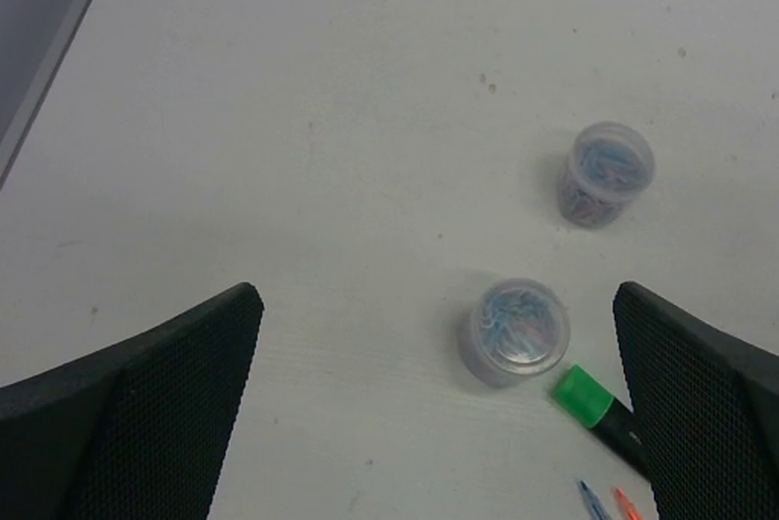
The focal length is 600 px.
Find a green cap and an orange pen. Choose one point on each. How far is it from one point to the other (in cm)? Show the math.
Green cap: at (577, 394), depth ≈ 37.8 cm
Orange pen: at (624, 500), depth ≈ 37.1 cm
Difference across the image ≈ 7.2 cm
Depth difference = 37.8 − 37.1 = 0.7 cm
Distance = √(difference across the image² + depth difference²) = √(7.2² + 0.7²) = 7.2 cm
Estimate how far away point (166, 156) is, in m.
0.404
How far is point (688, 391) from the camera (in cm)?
10.6
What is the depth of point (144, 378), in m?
0.094
